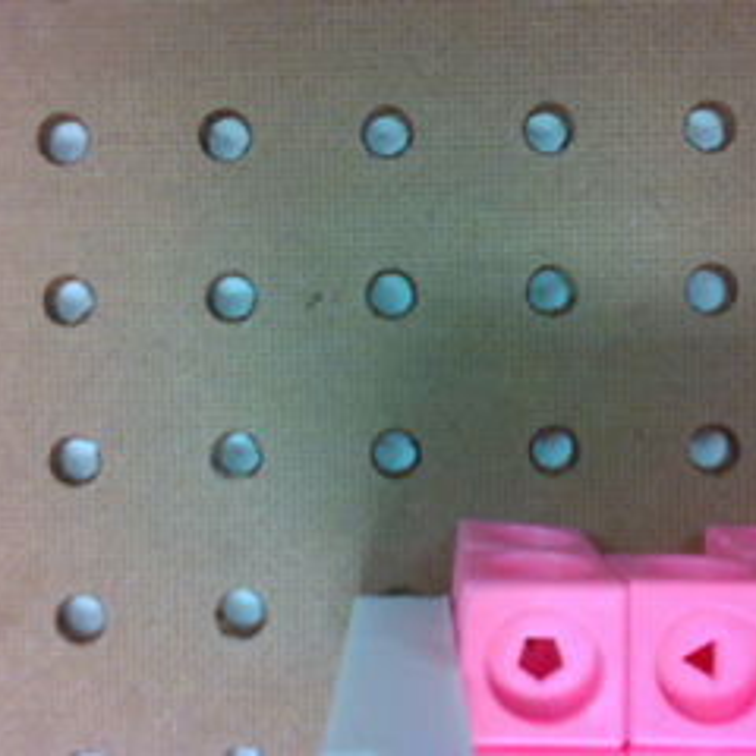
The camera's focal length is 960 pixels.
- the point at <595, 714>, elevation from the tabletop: 3.6 cm
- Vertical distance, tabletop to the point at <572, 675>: 3.5 cm
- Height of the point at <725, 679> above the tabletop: 3.5 cm
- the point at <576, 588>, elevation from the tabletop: 3.3 cm
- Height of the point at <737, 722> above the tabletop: 3.6 cm
